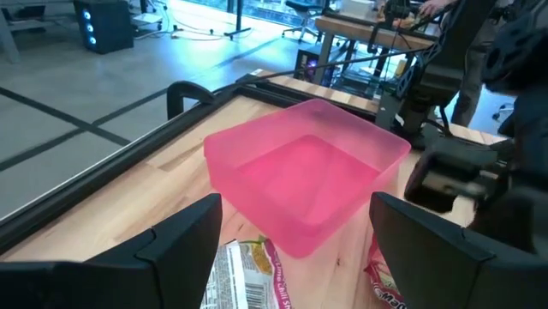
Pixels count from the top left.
The along-axis distance from the fingertips to the snack packet at [385, 288] works out to 100 millimeters.
From the fingertips, the distance to the pink container at [301, 162] comes to 344 millimeters.
The left/right displacement of the snack packet at [385, 288] relative to the tool tip is 90 millimeters right.
To bring the jaws onto the snack packet at [385, 288] vertically in the wrist view, the gripper should travel 144 millimeters down.
